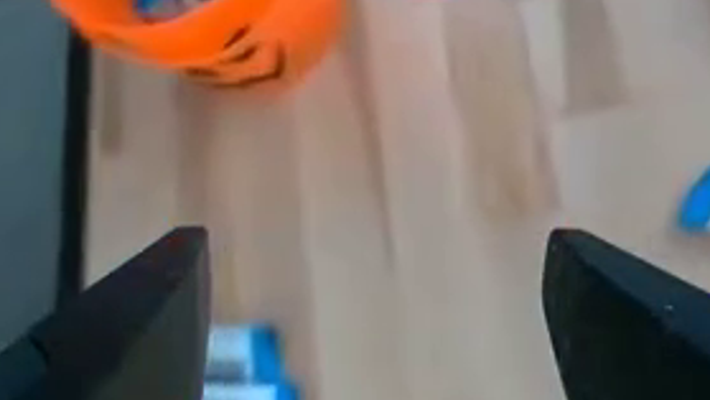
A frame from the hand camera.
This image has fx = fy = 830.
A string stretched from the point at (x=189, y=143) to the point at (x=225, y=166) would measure thirty-one millimetres.
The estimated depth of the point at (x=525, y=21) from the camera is four hundred forty-three millimetres.
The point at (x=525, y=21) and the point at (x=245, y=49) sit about one hundred fifty millimetres from each other.
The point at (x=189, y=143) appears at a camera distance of four hundred ninety-two millimetres.
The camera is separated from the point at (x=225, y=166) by four hundred seventy-nine millimetres.
